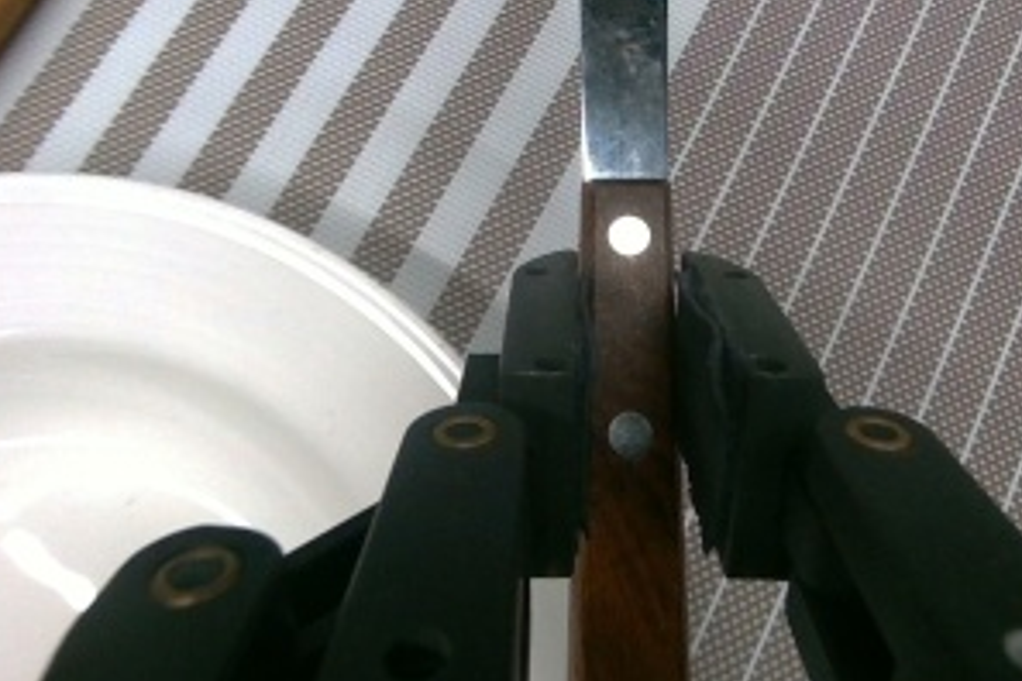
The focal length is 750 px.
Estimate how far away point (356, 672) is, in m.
0.047
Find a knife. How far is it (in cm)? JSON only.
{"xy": [627, 603], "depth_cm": 8.6}
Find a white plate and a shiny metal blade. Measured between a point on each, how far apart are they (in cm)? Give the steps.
White plate: pixel (132, 376), depth ~ 14.6 cm
Shiny metal blade: pixel (617, 135), depth ~ 9.6 cm
Offset across the image ~ 9.9 cm
Depth offset = 14.6 - 9.6 = 5.0 cm
Straight-line distance = sqrt(offset across the image**2 + depth offset**2) = sqrt(9.9**2 + 5.0**2) = 11.1 cm
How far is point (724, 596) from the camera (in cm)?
16.2
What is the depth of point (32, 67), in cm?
17.9
